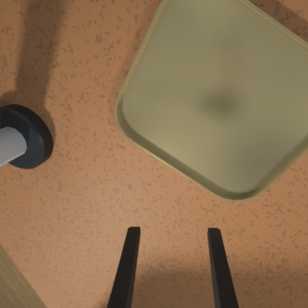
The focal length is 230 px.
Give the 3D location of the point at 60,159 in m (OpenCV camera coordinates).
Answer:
(-0.133, 0.008, 0.336)

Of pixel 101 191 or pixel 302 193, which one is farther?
pixel 101 191

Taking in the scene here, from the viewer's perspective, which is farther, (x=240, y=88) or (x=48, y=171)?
(x=48, y=171)

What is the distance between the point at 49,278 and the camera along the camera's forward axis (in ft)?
1.608

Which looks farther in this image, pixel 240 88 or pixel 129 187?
pixel 129 187

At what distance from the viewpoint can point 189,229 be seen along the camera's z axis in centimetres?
32.4

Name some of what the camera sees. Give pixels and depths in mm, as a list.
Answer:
- tray [228, 95]: 228 mm

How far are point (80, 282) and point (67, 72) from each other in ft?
1.319

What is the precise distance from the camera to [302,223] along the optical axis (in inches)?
10.55

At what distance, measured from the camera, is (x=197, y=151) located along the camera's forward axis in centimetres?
26.5

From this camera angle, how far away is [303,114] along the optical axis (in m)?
0.214

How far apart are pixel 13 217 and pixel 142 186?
274 mm

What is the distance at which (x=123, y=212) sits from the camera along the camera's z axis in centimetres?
34.7

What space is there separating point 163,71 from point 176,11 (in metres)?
0.055

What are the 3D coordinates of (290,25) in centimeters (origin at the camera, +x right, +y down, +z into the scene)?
(12.1, -11.4, 19.0)

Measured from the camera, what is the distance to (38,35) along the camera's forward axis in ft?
0.866

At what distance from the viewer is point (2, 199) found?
41.4 centimetres

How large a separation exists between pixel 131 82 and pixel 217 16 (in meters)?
0.108
